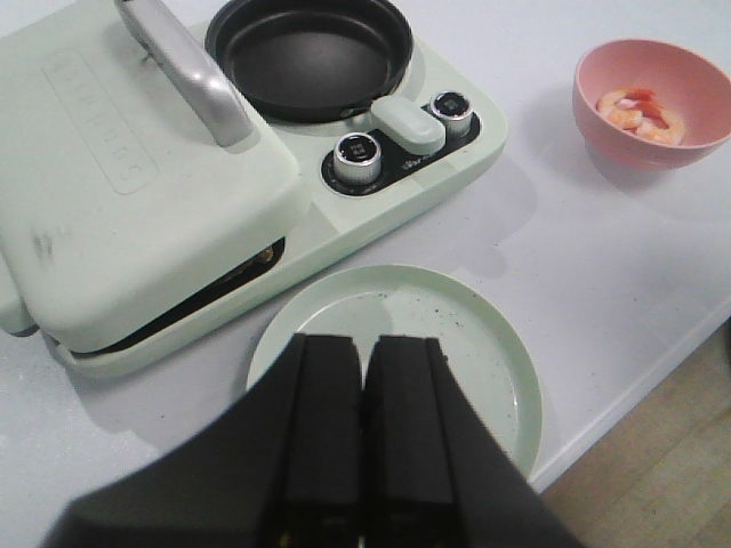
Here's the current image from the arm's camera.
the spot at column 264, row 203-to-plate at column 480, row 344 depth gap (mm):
76
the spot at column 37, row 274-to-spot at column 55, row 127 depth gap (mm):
53
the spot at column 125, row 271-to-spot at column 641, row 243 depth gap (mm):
153
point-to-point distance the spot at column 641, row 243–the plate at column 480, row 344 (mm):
166
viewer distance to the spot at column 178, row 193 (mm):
316
